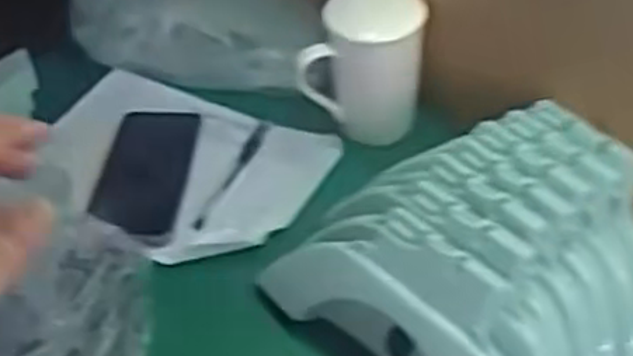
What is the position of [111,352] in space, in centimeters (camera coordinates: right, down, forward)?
(-14.3, 12.2, 69.0)

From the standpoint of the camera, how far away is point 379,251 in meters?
0.70

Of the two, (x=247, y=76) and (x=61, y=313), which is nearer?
(x=61, y=313)

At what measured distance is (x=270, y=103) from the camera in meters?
0.95

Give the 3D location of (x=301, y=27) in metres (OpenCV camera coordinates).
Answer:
(-0.015, -0.146, 0.954)

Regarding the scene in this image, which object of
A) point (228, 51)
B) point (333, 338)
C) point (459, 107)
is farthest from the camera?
point (228, 51)

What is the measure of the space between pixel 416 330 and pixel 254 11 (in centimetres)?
43.1

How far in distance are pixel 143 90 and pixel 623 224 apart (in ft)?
1.62

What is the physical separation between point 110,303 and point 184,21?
37.5 cm

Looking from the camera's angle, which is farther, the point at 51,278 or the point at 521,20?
the point at 521,20

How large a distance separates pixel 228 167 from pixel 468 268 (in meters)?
0.31

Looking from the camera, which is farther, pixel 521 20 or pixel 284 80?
pixel 284 80

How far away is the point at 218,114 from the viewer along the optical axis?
0.95 meters

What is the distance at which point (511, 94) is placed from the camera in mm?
810

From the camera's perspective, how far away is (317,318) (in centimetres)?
73.4

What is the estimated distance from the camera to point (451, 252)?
665 mm

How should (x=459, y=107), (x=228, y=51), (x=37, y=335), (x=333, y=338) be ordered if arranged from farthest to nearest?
(x=228, y=51) > (x=459, y=107) > (x=333, y=338) > (x=37, y=335)

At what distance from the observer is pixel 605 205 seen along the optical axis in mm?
703

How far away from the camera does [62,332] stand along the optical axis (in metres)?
0.68

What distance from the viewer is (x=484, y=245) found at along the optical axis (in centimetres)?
66.2

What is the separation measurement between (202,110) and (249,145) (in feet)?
0.26

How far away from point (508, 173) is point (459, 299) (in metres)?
0.11

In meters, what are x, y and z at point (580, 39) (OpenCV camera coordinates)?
(0.195, -0.103, 0.746)
